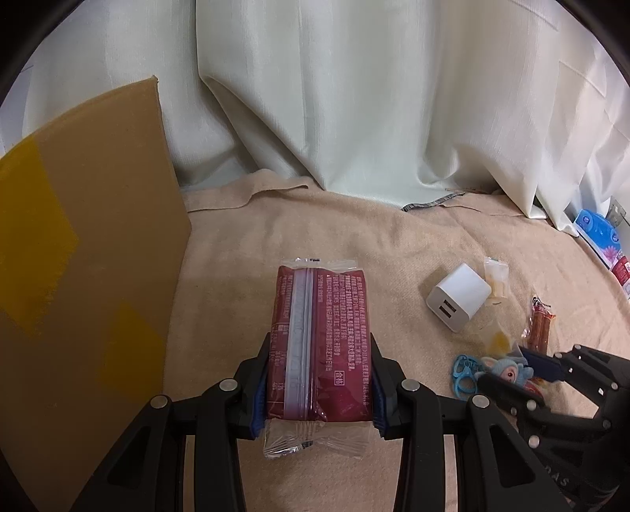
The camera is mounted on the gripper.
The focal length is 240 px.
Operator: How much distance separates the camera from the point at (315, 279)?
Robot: About 10.8 cm.
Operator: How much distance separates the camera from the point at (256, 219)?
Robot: About 23.8 cm.
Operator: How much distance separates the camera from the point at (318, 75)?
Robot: About 16.9 cm.
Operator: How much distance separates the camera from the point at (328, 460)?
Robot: About 11.1 cm.
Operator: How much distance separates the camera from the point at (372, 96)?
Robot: About 20.2 cm.
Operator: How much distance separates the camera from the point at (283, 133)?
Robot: About 20.5 cm.
